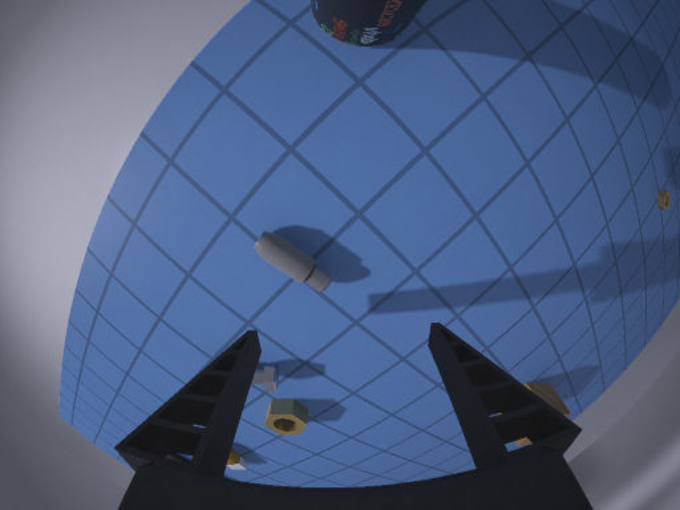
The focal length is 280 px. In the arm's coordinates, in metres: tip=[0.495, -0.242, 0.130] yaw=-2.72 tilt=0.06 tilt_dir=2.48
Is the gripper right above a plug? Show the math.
Plug: at (292, 260)
Where the gripper would land: (341, 304)
Error right in the image ≈ -0.025 m
Error up in the image ≈ 0.037 m
Image right, in the arm's axes = (cos(yaw), sin(yaw)) = (cos(-2.72), sin(-2.72)) = (-0.912, -0.409)
Image up, in the arm's axes = (-sin(yaw), cos(yaw)) = (0.409, -0.912)
Move = error right * image right + error up * image up = -0.025 * (-0.912, -0.409) + 0.037 * (0.409, -0.912) = (0.038, -0.024) m
New position = tip + move = (0.495, -0.242) + (0.038, -0.024) = (0.533, -0.266) m
Length of the move = sqrt(0.038^2 + (-0.024)^2) = 0.045 m
Lined up (within 0.02 m)? 0.045 >= 0.02, so no
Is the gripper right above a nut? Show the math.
Nut: at (290, 412)
Where the gripper would land: (341, 304)
Error right in the image ≈ -0.044 m
Error up in the image ≈ -0.092 m
Image right, in the arm's axes = (cos(yaw), sin(yaw)) = (cos(-2.72), sin(-2.72)) = (-0.912, -0.409)
Image up, in the arm's axes = (-sin(yaw), cos(yaw)) = (0.409, -0.912)
Move = error right * image right + error up * image up = -0.044 * (-0.912, -0.409) + (-0.092) * (0.409, -0.912) = (0.003, 0.102) m
New position = tip + move = (0.495, -0.242) + (0.003, 0.102) = (0.498, -0.140) m
Length of the move = sqrt(0.003^2 + 0.102^2) = 0.102 m
Lined up (within 0.02 m)? 0.102 >= 0.02, so no
